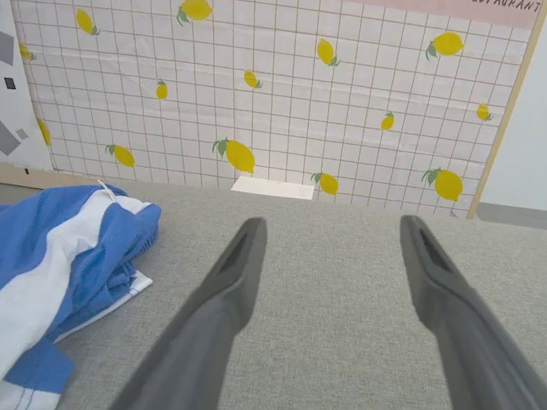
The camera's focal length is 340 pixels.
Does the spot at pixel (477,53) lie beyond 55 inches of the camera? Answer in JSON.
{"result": false}
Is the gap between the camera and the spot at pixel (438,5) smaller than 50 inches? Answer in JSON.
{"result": true}
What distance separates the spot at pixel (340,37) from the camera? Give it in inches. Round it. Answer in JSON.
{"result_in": 30}
